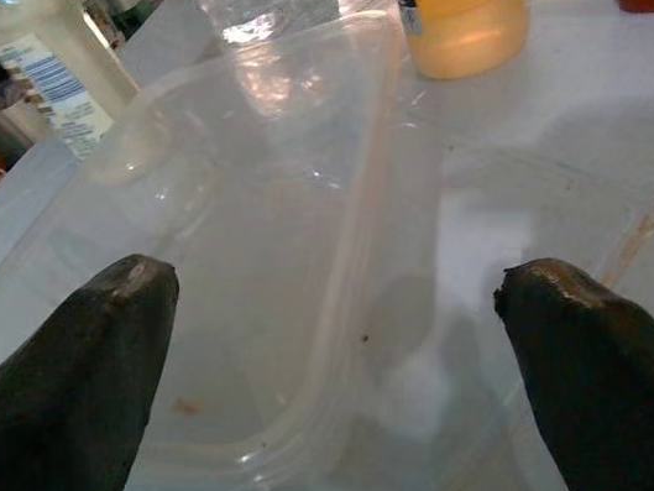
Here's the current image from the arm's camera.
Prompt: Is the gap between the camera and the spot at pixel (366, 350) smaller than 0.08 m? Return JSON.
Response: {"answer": false}

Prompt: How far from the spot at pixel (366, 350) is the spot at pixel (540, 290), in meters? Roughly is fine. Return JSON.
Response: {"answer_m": 0.07}

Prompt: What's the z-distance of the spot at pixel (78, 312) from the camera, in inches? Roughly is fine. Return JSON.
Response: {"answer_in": 3}

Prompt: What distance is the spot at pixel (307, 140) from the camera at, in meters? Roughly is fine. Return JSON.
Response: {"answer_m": 0.24}

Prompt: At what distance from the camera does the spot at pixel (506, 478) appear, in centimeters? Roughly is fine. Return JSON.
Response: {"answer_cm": 11}

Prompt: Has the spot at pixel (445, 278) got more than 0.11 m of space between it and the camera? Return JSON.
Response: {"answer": true}

